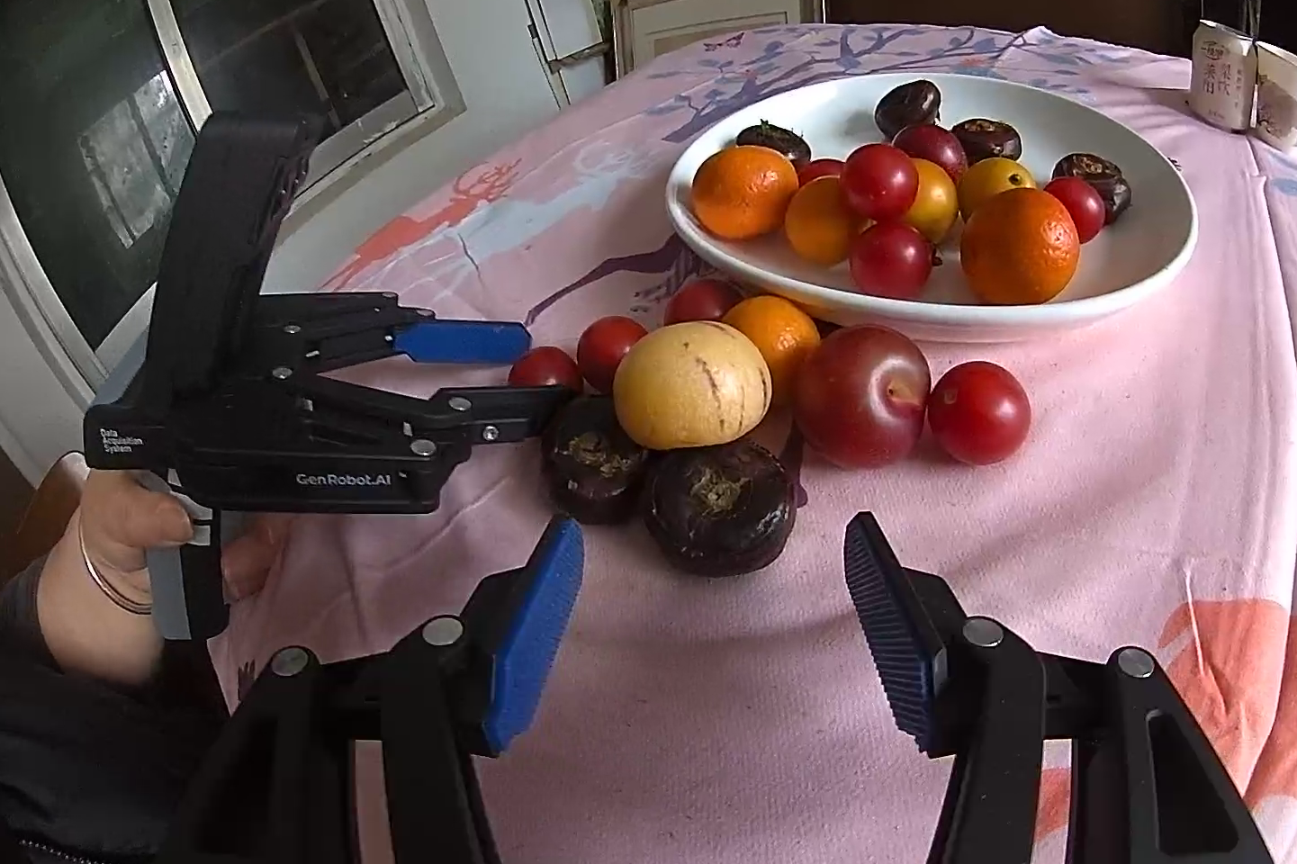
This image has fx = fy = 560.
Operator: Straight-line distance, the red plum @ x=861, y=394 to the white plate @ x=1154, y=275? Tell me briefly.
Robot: 4.5 inches
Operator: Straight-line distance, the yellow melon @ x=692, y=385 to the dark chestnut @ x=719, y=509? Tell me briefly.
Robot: 1.3 inches
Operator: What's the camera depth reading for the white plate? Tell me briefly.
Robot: Maybe 5.5 inches.
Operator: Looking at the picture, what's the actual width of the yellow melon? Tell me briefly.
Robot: About 1.7 inches, judging by the image.
